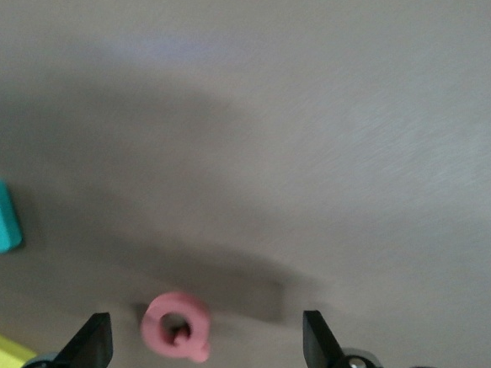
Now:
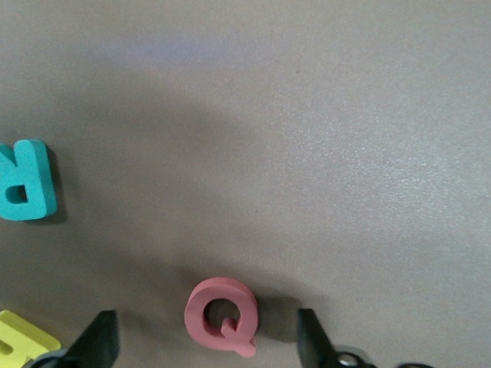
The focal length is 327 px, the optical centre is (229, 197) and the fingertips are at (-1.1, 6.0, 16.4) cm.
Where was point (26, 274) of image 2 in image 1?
[0, 298]
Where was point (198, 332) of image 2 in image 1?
[154, 342]
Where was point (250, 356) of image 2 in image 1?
[203, 361]
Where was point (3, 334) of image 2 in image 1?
out of view
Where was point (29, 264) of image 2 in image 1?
[1, 289]
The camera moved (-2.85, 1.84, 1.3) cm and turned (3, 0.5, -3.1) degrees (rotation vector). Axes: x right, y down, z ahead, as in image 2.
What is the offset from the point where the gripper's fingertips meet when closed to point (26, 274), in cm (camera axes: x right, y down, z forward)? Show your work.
Match in image 1: (0, 298)
Lens distortion: small
With the camera's turn undone = (0, 298) rotated by (-3, -0.5, 3.1) degrees = (-14, 305)
Shift in x = -14 - 26 = -40 px
Pixels from centre = -14 - 229 = -243 px
Depth = (focal length * move right - pixels from centre * move ahead) / shift = (327 * (-2.85) - (-243) * 1.3) / (-40) = (-931.95 - (-315.9)) / (-40) = -616.05 / (-40) = 15.4 cm
Right of the camera: about -9.7 cm
Down from the camera: about 3.7 cm
From the fingertips = (right, down, depth) - fingertips = (-9.7, 3.7, 15.4) - (-1.1, 6.0, 16.4) = (-8.6, -2.3, -1.0) cm
Is that point where the fingertips would close? no
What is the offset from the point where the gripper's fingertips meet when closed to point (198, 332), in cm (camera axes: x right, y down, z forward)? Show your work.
Match in image 1: (154, 342)
Lens distortion: small
With the camera's turn undone = (154, 342) rotated by (-3, -0.5, 3.1) degrees = (141, 359)
Shift in x = 141 - 198 = -57 px
Pixels from centre = 141 - 229 = -88 px
Depth = (focal length * move right - pixels from centre * move ahead) / shift = (327 * (-2.85) - (-88) * 1.3) / (-57) = (-931.95 - (-114.4)) / (-57) = -817.55 / (-57) = 14.3 cm
Right of the camera = (x - centre x) * depth / focal length = (198 - 229) * 14.3 / 327 = -1.4 cm
Down from the camera = (y - centre y) * depth / focal length = (332 - 197) * 14.3 / 327 = 5.9 cm
From the fingertips = (right, down, depth) - fingertips = (-1.4, 5.9, 14.3) - (-1.1, 6.0, 16.4) = (-0.3, -0.1, -2.1) cm
Is that point where the fingertips would close? yes
